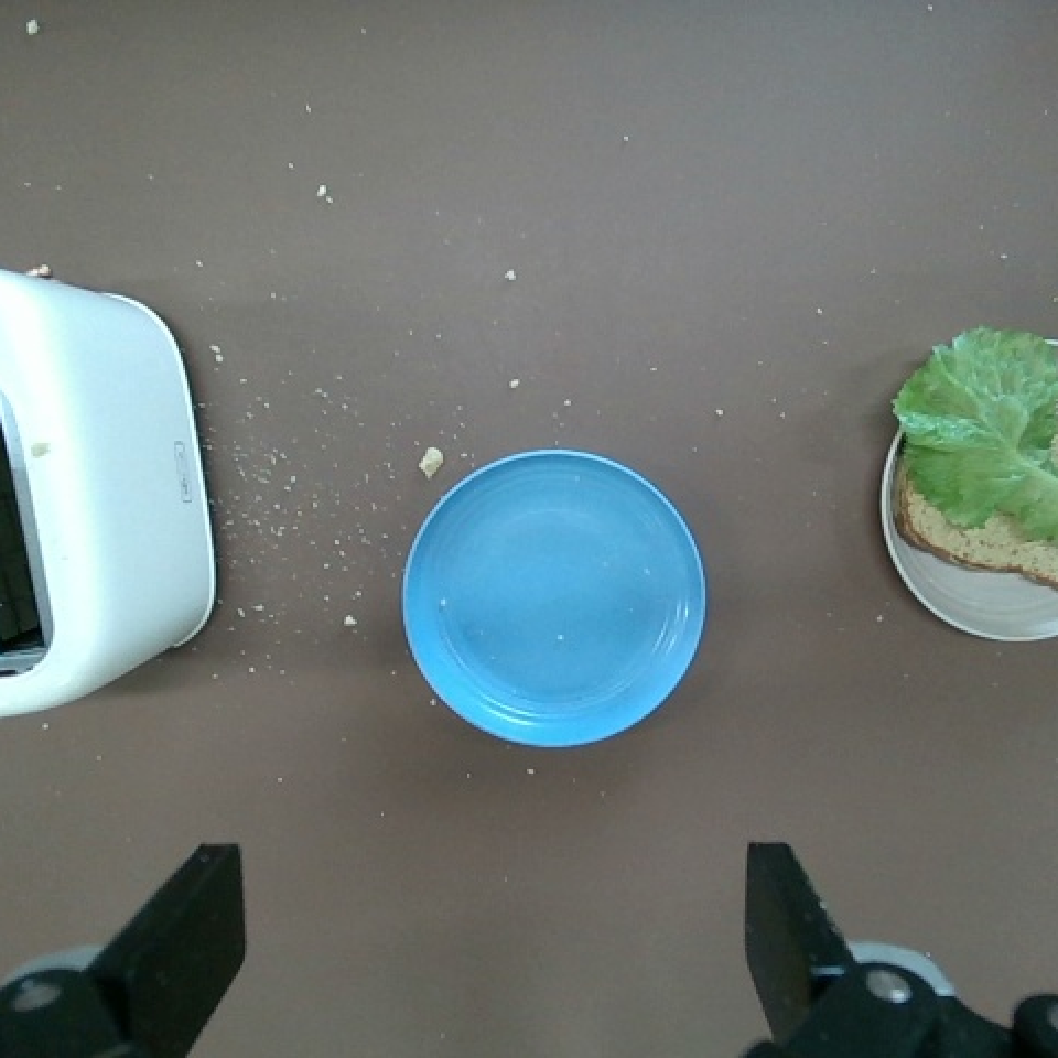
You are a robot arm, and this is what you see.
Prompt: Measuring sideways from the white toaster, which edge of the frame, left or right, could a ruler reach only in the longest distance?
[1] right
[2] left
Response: 1

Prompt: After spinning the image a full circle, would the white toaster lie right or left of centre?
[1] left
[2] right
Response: 1

